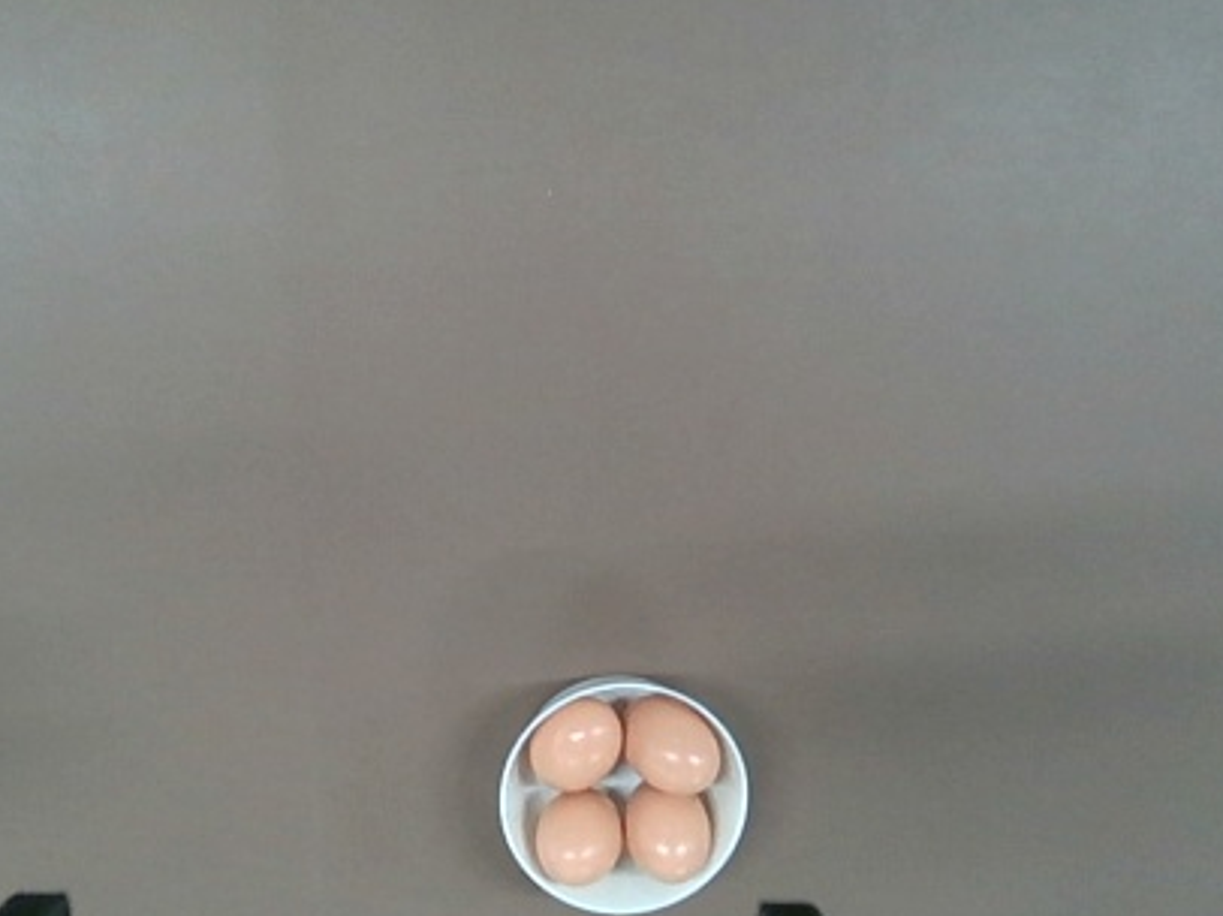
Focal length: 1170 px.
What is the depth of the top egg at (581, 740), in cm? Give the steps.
Physical size ~ 4.8 cm
Edge pixels: (542, 780), (612, 710)
Apparent size = sqrt((612 - 542)**2 + (780 - 710)**2) = 99 px
Distance = focal length * physical size / apparent size = 1170 * 4.8 / 99 = 56.7 cm
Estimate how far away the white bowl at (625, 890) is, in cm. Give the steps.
Physical size ~ 11.7 cm
Edge pixels: (501, 795), (745, 795)
Apparent size = 745 - 501 = 244 px
Distance = focal length * physical size / apparent size = 1170 * 11.7 / 244 = 56.1 cm
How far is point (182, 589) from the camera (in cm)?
57.7
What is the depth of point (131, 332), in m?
0.554
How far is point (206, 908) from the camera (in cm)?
61.1
